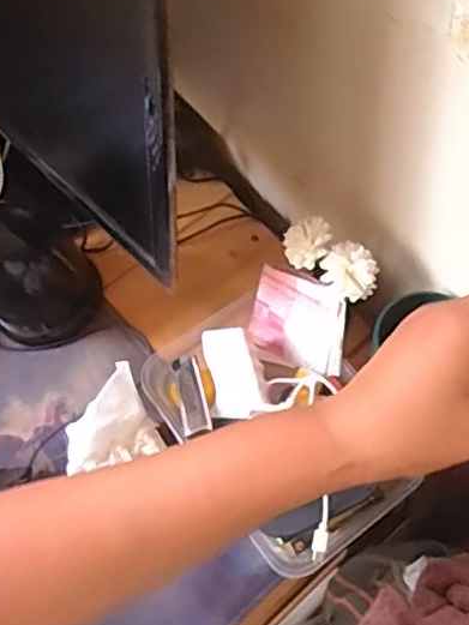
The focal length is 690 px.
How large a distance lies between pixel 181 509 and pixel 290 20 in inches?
13.26

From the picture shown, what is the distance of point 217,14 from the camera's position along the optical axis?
57.0 cm

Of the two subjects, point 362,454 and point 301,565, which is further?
point 301,565

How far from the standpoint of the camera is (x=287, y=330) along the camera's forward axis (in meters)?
0.558

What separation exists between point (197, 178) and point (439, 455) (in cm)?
43.5

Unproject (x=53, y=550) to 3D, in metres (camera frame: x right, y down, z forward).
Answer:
(-0.078, 0.103, 0.307)

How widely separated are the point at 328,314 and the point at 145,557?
268mm

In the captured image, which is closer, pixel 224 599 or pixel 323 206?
pixel 224 599

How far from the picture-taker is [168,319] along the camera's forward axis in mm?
628

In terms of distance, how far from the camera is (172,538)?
12.39 inches

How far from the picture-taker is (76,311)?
0.619m

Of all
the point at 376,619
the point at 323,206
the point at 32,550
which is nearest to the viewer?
the point at 32,550

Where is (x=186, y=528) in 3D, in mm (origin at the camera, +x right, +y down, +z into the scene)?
(-21, 98, 314)

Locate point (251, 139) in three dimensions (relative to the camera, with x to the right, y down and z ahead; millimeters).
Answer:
(17, -158, 633)

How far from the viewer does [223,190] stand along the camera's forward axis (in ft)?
2.191

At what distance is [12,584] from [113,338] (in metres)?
0.320

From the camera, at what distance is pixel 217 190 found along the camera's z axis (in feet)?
2.188

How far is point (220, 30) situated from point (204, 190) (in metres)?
0.146

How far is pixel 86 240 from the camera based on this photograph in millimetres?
657

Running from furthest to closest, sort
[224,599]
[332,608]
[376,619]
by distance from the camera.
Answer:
[332,608] → [224,599] → [376,619]

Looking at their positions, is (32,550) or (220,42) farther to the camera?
(220,42)

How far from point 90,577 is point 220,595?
231 millimetres

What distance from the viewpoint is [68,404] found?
1.935 ft
